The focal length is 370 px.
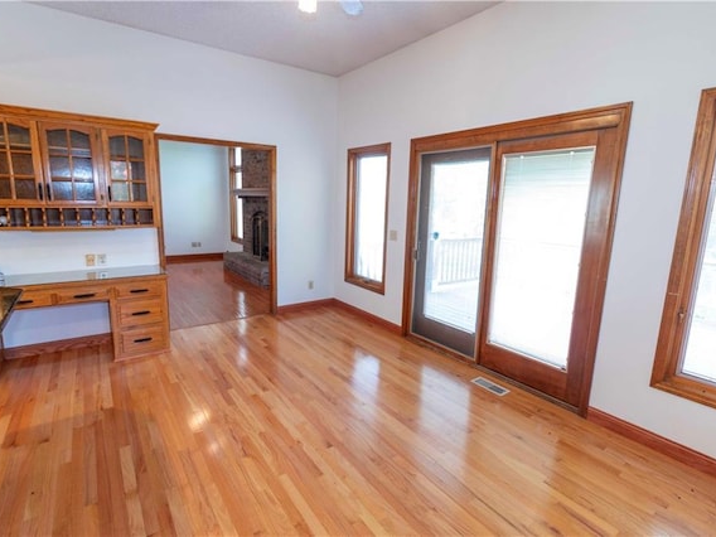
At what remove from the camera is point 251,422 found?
8.25ft

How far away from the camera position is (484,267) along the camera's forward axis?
336 cm

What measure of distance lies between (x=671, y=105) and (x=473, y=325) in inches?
83.4

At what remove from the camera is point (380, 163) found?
451cm

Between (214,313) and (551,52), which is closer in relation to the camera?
(551,52)

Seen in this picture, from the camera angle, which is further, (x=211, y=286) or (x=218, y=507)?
(x=211, y=286)

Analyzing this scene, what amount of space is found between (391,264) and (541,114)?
82.7 inches

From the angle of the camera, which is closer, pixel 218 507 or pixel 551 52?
pixel 218 507

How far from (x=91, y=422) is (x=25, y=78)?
2938 millimetres

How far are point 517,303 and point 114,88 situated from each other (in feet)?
13.8

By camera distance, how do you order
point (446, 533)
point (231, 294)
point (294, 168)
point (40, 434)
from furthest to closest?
point (231, 294) → point (294, 168) → point (40, 434) → point (446, 533)

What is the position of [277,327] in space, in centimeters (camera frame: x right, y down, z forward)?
(-97, 71, 441)

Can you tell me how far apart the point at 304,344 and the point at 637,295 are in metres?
2.85

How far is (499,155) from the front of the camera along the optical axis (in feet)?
10.3

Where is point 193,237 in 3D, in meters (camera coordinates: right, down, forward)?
(-3.81, -0.71, 8.40)

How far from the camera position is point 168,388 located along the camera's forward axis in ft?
9.51

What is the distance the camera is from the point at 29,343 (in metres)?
3.38

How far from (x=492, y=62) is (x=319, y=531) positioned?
349cm

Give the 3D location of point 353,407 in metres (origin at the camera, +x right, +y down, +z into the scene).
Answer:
(-0.04, 1.04, 2.76)

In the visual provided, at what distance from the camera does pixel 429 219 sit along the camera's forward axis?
390cm

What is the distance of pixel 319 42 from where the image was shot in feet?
12.3

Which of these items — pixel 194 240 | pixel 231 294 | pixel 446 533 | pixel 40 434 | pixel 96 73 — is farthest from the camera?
pixel 194 240

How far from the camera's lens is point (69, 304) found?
123 inches
